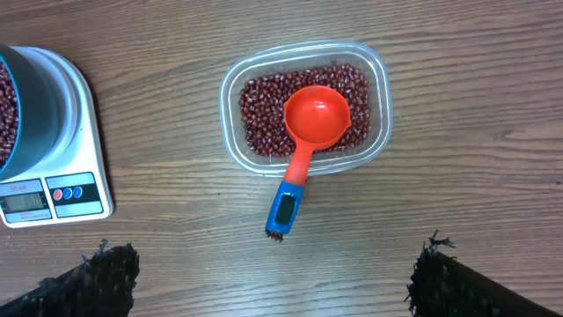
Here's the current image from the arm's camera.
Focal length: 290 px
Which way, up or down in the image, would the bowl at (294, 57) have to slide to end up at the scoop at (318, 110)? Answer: down
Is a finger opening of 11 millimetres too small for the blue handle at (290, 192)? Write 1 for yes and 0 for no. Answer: 1
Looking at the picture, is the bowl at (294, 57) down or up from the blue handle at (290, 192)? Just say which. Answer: up
